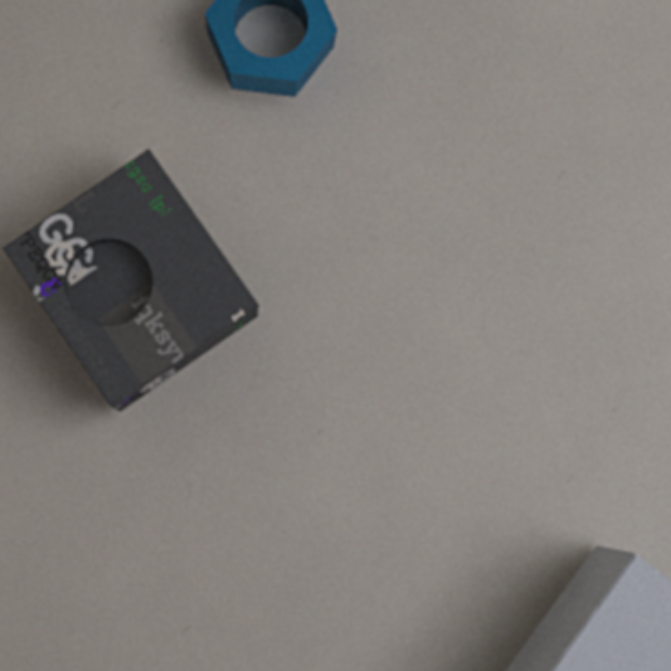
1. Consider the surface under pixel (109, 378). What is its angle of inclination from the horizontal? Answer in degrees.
0
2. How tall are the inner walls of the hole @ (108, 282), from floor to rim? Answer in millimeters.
8
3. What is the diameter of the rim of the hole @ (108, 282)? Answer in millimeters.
28
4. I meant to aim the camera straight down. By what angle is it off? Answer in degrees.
7
